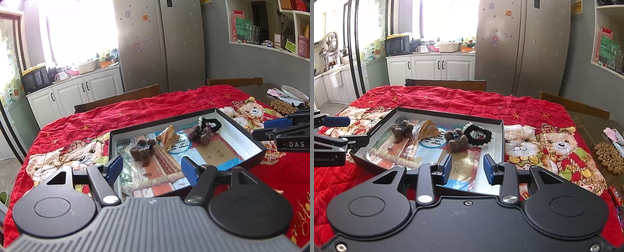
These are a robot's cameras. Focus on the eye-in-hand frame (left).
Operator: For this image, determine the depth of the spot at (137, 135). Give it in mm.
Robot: 381 mm
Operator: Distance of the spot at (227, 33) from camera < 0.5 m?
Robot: no
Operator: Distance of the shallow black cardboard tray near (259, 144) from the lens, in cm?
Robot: 26 cm
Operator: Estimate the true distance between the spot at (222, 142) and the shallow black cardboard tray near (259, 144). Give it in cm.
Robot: 10 cm
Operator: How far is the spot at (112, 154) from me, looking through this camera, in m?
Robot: 0.31 m
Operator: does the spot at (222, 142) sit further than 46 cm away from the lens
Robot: no
